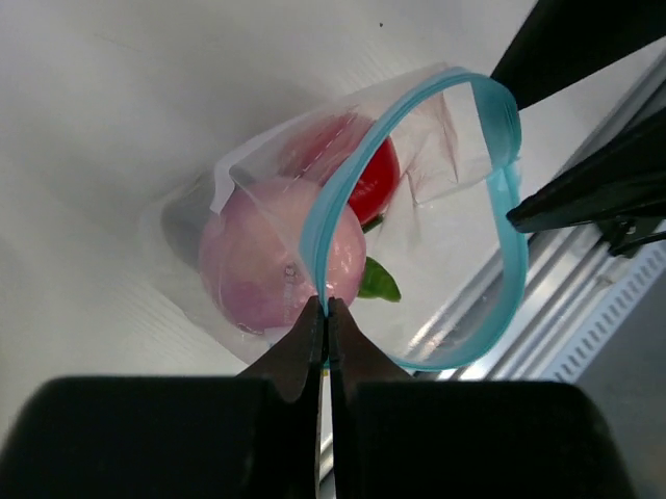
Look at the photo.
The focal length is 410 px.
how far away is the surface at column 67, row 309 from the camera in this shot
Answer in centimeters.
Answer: 26.7
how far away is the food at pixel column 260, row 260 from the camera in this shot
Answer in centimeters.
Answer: 18.6
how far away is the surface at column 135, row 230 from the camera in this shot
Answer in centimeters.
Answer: 27.4
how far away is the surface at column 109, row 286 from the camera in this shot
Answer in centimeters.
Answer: 27.3
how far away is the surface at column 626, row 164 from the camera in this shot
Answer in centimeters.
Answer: 8.7
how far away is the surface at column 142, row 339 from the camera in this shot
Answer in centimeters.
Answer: 28.3
